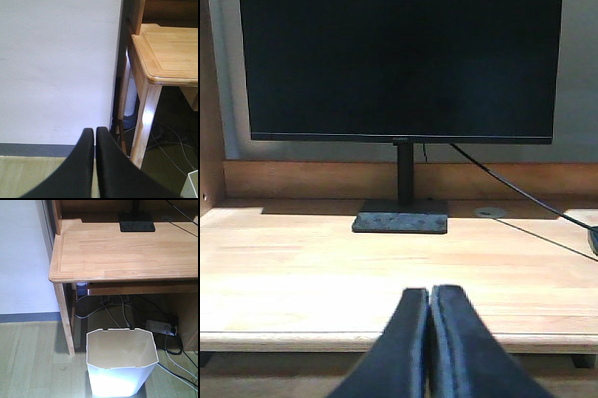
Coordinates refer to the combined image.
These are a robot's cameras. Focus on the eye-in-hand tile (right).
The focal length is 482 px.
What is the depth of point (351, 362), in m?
0.587
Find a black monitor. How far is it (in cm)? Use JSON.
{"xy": [400, 61], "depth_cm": 85.3}
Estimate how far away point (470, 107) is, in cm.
87.5
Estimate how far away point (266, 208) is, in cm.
97.9
